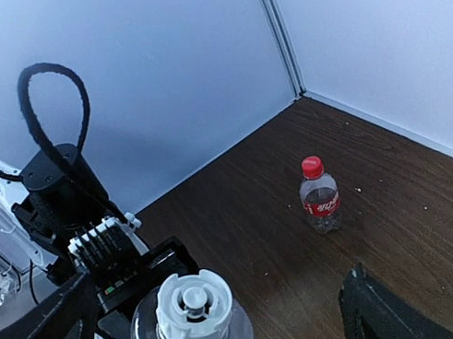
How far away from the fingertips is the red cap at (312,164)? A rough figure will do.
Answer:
About 0.38 m from the red cap at (312,164).
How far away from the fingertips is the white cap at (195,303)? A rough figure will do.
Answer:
About 0.03 m from the white cap at (195,303).
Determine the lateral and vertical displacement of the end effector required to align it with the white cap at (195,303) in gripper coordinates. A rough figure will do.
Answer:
Move the gripper 0.01 m to the left and 0.02 m down.
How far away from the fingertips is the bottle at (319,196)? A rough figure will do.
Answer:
About 0.40 m from the bottle at (319,196).
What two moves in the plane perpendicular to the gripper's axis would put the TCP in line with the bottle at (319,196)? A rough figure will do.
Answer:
To line the gripper up with the bottle at (319,196) in its own frame, it should move 0.16 m to the right and 0.19 m down.
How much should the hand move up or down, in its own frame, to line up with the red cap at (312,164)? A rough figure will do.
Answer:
The gripper's vertical error to the red cap at (312,164), expressed in its own frame, is 0.14 m down.
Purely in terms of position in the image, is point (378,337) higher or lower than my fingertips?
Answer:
Point (378,337) is lower in the image.
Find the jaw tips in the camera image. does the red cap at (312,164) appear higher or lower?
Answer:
In the camera image, the red cap at (312,164) appears higher than the jaw tips.
